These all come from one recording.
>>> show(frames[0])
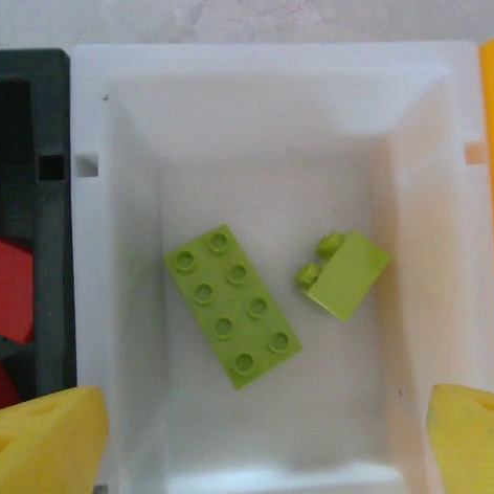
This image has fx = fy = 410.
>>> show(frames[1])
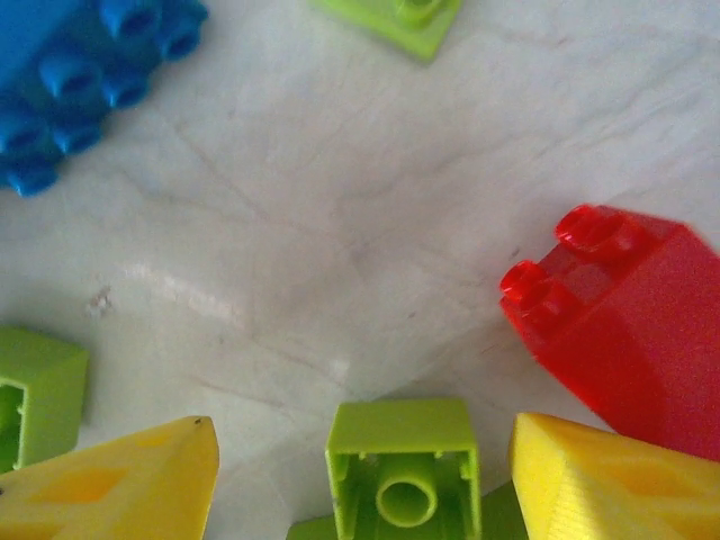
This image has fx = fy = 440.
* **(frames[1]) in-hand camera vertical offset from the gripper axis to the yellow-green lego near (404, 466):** 9 millimetres down.
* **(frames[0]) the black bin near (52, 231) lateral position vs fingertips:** 58 millimetres left.
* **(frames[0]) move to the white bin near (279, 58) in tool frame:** 4 millimetres right, 71 millimetres up, 63 millimetres forward.
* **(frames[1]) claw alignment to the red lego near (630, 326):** 44 millimetres right, 32 millimetres up.
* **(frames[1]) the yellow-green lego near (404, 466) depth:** 97 millimetres.
